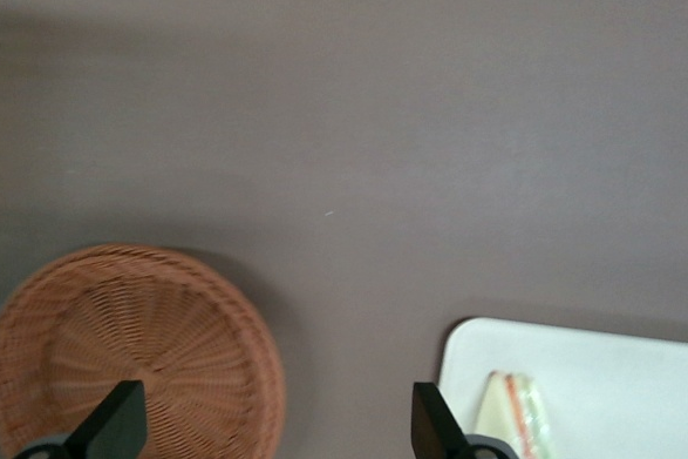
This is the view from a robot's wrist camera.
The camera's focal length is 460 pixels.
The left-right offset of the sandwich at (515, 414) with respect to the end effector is 226 mm right.
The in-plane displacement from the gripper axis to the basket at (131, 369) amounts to 178 mm left and 131 mm down.
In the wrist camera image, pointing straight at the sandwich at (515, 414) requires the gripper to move down.
